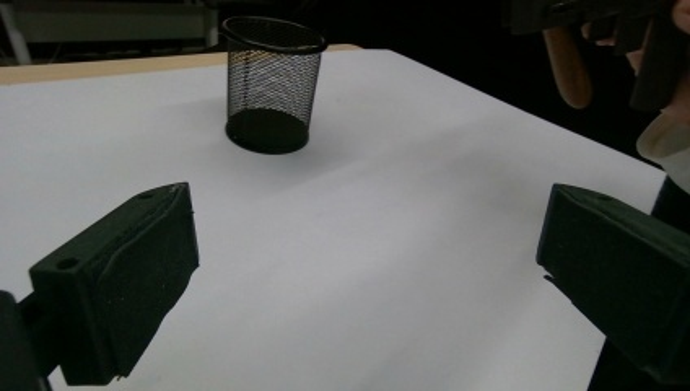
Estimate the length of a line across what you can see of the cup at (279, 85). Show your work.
True span: about 7.6 cm
Edge pixels: (228, 85), (316, 85)
Span in the image = 316 - 228 = 88 px
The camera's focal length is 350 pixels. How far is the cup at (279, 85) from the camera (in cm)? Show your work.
Depth = focal length * true span / span in the image = 350 * 7.6 / 88 = 30.2 cm
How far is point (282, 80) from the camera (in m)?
0.292
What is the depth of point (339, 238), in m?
0.265
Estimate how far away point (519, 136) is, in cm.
49.8
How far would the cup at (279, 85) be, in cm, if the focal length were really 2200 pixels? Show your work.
Depth = focal length * true span / span in the image = 2200 * 7.6 / 88 = 190.0 cm
